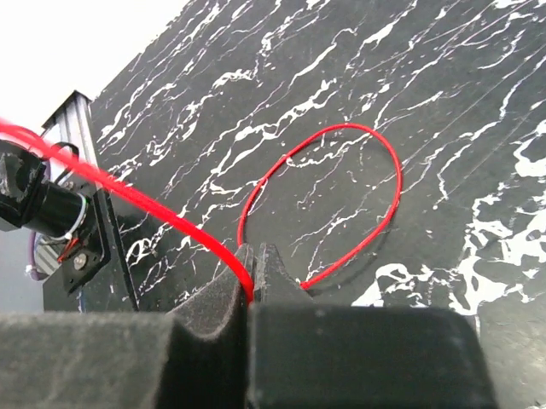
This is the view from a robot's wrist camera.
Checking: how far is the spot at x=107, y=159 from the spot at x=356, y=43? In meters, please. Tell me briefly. It comes to 0.367 metres.
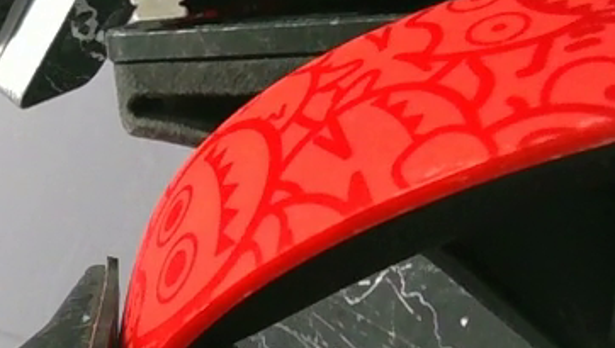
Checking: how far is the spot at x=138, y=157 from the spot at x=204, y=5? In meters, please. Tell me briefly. It comes to 0.570 metres.
